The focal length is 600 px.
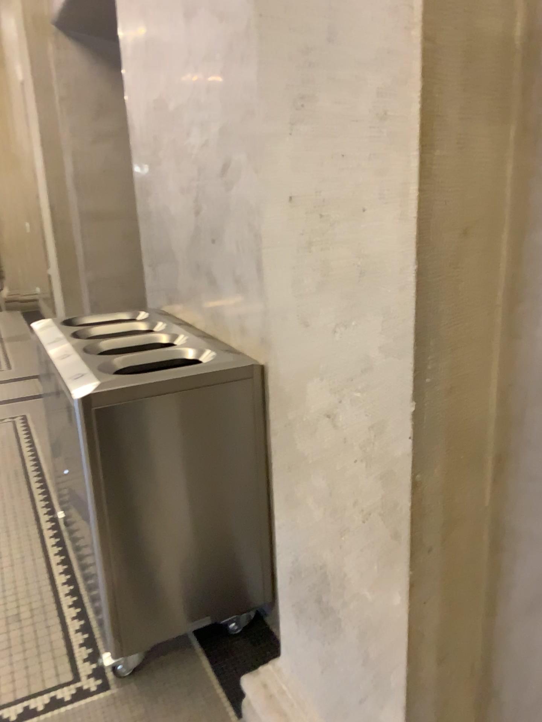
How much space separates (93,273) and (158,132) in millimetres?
2508

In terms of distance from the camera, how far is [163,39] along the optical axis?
88.3 inches

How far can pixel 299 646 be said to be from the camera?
1540mm

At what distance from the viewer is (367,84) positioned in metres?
0.93

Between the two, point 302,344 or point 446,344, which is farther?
point 302,344

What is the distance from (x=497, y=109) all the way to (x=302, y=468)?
82 cm

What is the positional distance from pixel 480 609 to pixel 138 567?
110cm

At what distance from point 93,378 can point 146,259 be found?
1.20 metres

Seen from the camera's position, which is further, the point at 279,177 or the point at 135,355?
the point at 135,355

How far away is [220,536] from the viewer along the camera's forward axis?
1.97 meters

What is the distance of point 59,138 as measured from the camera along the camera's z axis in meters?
4.52

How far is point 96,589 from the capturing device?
7.82 feet

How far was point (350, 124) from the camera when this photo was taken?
98 centimetres

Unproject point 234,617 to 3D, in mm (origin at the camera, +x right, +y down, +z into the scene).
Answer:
(-134, 918, 2121)

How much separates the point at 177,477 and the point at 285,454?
56 cm

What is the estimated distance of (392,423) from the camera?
102 centimetres

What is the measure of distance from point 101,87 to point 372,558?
422 cm

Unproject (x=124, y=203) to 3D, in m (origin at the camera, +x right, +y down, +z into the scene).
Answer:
(-1.14, -1.21, 4.63)

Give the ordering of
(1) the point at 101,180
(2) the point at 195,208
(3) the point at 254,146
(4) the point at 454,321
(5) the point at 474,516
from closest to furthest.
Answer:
(4) the point at 454,321, (5) the point at 474,516, (3) the point at 254,146, (2) the point at 195,208, (1) the point at 101,180

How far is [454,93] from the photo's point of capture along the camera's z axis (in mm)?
864

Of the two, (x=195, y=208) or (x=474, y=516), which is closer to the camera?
(x=474, y=516)

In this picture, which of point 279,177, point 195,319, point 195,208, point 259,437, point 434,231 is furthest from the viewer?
point 195,319

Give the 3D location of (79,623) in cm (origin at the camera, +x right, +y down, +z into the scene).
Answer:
(-72, 98, 222)
